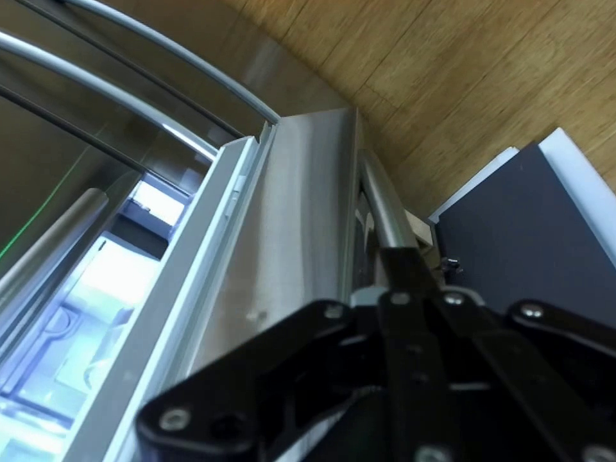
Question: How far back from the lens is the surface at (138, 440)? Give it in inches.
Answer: 3.2 inches

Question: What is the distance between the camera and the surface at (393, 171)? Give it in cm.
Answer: 146.5 centimeters

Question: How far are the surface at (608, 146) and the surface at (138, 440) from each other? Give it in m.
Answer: 1.594 meters

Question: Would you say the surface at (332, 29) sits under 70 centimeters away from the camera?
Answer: no

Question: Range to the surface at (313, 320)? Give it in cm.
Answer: 11.8 centimeters

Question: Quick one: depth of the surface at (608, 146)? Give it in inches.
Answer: 53.7 inches

